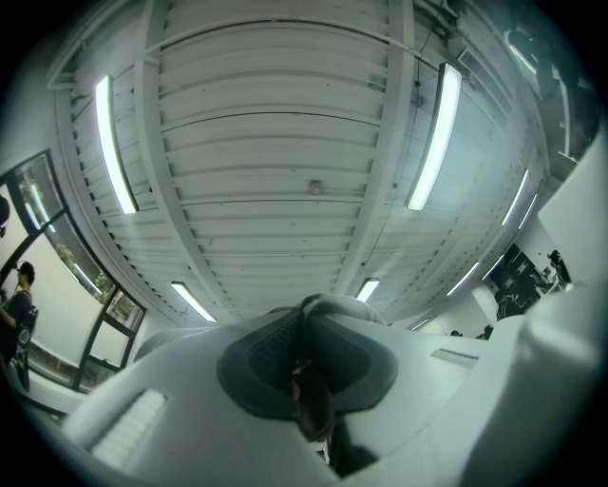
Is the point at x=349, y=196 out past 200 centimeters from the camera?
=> No.
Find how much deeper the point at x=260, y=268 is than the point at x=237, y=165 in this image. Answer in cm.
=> 78 centimeters.
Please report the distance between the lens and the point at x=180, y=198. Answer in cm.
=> 108 centimeters.
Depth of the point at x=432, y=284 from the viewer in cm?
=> 262 centimeters.
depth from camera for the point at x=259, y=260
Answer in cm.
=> 170 centimeters.
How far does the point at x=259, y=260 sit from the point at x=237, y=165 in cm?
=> 109 centimeters.
